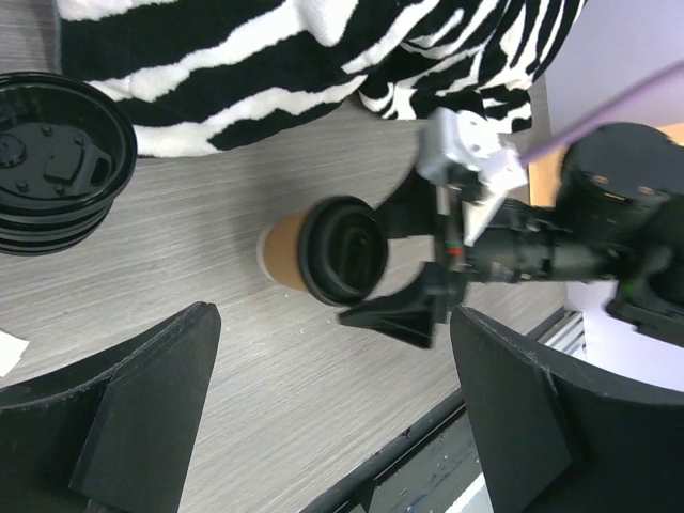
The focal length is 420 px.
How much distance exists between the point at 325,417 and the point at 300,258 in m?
0.212

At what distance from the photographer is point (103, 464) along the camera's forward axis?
0.076 m

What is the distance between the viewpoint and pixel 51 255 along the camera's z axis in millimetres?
283

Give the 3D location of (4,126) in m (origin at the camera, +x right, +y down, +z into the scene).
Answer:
(-0.180, -0.070, 0.221)

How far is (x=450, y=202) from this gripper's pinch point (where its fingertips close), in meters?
0.168

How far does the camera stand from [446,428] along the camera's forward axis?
1.892 ft

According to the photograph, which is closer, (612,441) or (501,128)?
(612,441)

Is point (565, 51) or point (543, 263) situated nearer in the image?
point (543, 263)

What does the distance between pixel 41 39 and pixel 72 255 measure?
0.146 m

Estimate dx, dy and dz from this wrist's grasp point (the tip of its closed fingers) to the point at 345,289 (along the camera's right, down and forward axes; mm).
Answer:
(5, 5, 168)

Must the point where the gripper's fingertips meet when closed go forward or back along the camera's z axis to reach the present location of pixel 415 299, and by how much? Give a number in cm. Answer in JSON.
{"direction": "forward", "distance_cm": 12.7}

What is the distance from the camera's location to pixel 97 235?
0.301 m

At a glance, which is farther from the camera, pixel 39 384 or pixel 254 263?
pixel 254 263

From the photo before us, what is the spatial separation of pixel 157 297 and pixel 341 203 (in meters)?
0.162

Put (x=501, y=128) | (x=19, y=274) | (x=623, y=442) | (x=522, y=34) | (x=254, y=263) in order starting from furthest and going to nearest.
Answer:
(x=501, y=128) → (x=522, y=34) → (x=254, y=263) → (x=19, y=274) → (x=623, y=442)

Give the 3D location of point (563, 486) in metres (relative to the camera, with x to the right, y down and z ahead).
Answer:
(0.040, 0.041, 0.075)

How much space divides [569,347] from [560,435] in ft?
2.905

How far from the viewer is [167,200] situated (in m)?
0.333

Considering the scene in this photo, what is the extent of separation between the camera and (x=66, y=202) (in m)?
0.211

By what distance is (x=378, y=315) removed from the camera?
31.9 cm

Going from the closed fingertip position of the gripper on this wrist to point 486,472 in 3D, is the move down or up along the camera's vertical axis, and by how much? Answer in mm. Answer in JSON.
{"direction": "down", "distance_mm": 39}

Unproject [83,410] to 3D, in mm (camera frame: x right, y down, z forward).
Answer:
(-44, 26, 70)

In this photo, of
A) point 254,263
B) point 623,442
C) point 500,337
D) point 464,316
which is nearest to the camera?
point 623,442

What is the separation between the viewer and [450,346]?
57.9 cm

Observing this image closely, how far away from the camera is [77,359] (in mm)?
293

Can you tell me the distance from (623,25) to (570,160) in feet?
2.181

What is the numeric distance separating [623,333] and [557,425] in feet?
3.070
